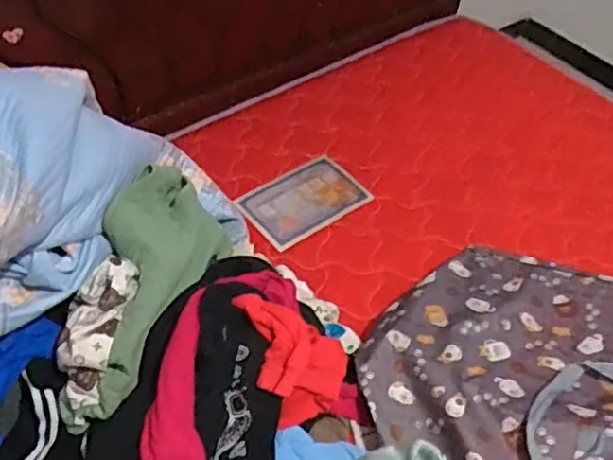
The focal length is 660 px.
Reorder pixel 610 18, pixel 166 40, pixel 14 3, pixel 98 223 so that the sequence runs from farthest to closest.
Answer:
pixel 610 18, pixel 166 40, pixel 14 3, pixel 98 223

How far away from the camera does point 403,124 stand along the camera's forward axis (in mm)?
1624

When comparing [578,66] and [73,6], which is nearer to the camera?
[73,6]

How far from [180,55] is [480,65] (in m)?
0.82

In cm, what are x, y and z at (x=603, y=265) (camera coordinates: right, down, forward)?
(64.2, 7.7, 140.9)

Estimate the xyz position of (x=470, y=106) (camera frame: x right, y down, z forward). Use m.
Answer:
(0.426, -0.320, 1.696)

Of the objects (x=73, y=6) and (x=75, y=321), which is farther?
(x=73, y=6)

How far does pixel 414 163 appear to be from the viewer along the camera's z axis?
155.2 cm

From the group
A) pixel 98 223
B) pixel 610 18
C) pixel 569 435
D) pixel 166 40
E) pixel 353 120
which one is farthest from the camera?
pixel 610 18

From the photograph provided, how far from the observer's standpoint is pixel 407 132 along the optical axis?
5.288 feet

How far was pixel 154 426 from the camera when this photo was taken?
917 millimetres

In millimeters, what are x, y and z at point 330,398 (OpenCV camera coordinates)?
(39, 274, 1067)

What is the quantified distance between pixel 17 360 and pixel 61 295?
12.5 centimetres

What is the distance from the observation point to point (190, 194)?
3.705 feet

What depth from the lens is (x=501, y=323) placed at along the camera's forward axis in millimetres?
1126

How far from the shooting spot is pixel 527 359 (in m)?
1.07

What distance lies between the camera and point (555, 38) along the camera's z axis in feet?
8.06

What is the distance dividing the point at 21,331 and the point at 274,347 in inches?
15.30

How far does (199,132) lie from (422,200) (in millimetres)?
530

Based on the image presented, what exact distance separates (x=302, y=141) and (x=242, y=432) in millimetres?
770

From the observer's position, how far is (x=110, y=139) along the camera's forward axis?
105.2 centimetres

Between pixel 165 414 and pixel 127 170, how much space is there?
385 mm
